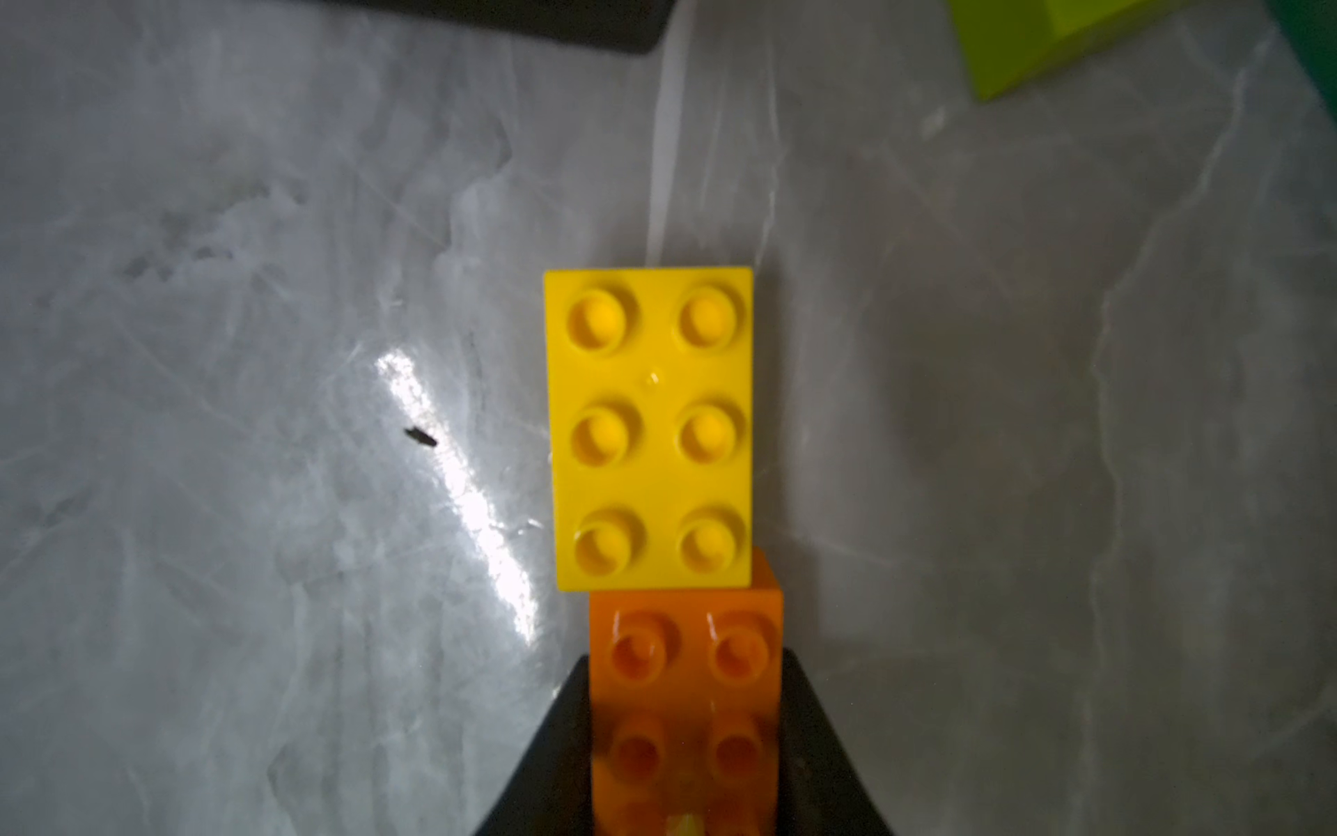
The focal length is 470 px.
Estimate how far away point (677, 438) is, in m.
0.071
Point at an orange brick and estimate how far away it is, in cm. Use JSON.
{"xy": [687, 695], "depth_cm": 7.6}
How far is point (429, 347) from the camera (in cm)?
9.1
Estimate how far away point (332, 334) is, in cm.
9.1
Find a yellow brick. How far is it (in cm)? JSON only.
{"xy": [651, 426], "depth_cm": 7.3}
